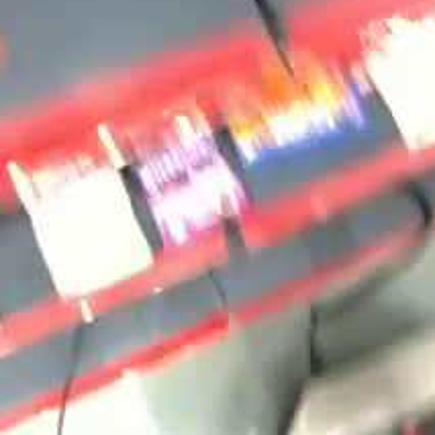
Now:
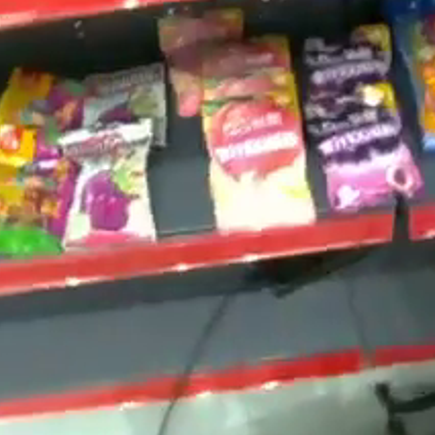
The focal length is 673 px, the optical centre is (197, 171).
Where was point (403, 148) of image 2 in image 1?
[224, 170]
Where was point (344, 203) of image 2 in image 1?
[178, 242]
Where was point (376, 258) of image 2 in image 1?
hidden
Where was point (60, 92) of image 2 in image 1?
out of view
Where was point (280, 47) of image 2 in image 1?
hidden
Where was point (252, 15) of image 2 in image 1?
hidden
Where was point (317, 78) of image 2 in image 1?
hidden
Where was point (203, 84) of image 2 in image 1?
hidden
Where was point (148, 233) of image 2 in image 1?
out of view
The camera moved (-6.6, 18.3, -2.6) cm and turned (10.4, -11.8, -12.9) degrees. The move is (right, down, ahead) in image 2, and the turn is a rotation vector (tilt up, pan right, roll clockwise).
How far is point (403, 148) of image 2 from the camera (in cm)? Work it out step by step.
Same point in image 1: (224, 170)
Lens distortion: small
With the camera's turn undone = (224, 170) rotated by (-10.4, 11.8, 12.9) degrees = (352, 317)
Parallax in y = 317 − 148 = 169 px
Pixels from centre = 317 − 171 = 146 px
Depth = (focal length × move down − pixels from centre × move ahead) / parallax = (673 × 18.3 − 146 × (-2.6)) / 169 = (12315.9 − (-379.6)) / 169 = 12695.5 / 169 = 75.1 cm
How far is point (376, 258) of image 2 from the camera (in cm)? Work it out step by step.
Same point in image 1: hidden, so can't triangulate
Estimated depth ≈ 110.3 cm
